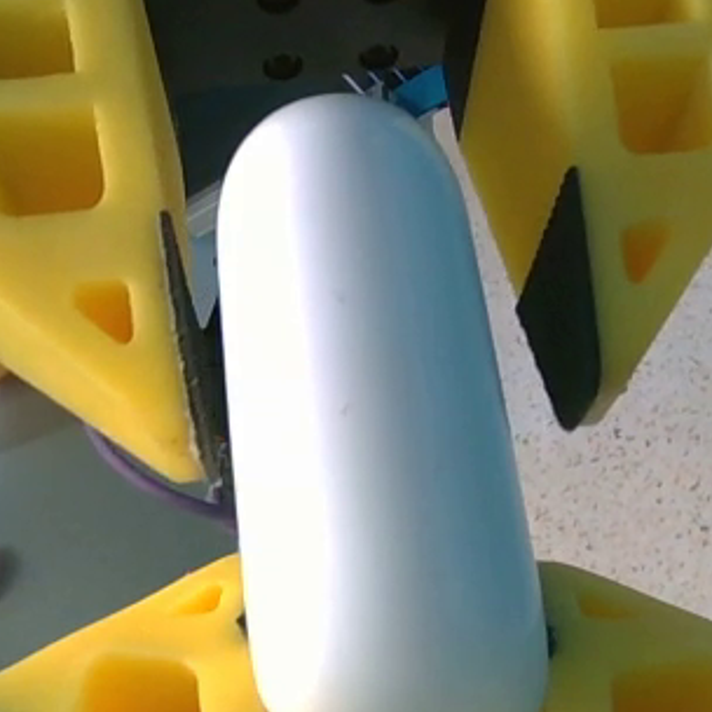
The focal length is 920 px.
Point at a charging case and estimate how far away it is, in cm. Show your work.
Pixel: (371, 478)
Edge pixels: (236, 476), (512, 441)
Size in pixels = √((512 − 236)² + (476 − 441)²) = 278 px
True size ≈ 2.1 cm
Depth = focal length × true size / size in pixels = 920 × 2.1 / 278 = 6.9 cm
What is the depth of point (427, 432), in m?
0.07
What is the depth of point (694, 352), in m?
0.47
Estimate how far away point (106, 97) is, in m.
0.08
